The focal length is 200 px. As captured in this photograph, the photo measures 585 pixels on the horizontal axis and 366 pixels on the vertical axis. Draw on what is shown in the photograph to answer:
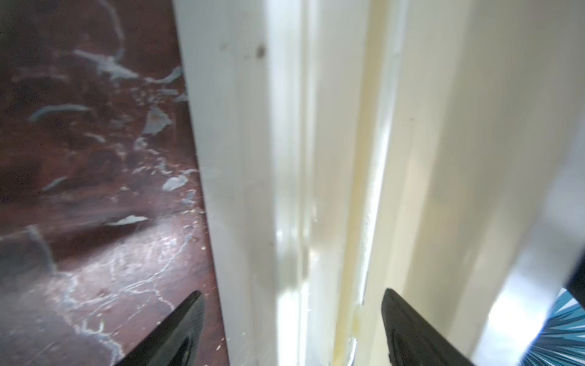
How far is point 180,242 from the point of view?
12.7cm

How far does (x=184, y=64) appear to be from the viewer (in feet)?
0.347

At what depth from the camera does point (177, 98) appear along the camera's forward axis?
107mm

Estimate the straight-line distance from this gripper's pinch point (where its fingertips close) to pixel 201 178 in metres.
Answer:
0.083

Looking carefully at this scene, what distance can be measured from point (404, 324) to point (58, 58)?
160 millimetres

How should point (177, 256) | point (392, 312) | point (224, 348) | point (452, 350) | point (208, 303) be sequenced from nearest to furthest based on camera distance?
1. point (452, 350)
2. point (392, 312)
3. point (177, 256)
4. point (208, 303)
5. point (224, 348)

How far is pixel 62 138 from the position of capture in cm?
8.3

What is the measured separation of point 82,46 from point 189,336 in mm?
116

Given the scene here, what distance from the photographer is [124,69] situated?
0.297 feet

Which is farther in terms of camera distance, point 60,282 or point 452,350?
point 60,282

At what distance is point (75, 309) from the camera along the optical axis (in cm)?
9.9

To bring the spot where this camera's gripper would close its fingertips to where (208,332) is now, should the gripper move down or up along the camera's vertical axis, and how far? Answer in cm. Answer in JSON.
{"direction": "down", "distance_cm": 6.0}

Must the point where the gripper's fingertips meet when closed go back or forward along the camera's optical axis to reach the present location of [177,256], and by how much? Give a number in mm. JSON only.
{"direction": "forward", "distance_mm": 32}

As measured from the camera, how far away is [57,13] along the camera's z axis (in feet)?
0.245

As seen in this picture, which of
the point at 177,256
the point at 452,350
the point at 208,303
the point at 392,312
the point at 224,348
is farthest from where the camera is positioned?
the point at 224,348

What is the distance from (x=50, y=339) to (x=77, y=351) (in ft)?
0.050

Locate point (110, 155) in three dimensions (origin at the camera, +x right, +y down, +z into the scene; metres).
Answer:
(-0.083, -0.011, 0.094)

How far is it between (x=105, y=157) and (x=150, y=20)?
0.203 ft

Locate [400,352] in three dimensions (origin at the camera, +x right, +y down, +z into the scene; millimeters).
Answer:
(43, 63, 81)

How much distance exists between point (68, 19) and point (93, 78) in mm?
19

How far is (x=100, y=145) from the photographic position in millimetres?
91

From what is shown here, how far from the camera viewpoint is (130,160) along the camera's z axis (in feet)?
0.327

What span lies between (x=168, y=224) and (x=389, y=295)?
0.120m

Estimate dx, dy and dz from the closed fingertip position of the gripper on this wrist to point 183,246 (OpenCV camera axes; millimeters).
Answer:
(-68, -12, 34)

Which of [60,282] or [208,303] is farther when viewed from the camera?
[208,303]

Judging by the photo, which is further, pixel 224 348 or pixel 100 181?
pixel 224 348

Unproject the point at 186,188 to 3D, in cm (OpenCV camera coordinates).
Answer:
(-6.2, 0.4, 12.2)
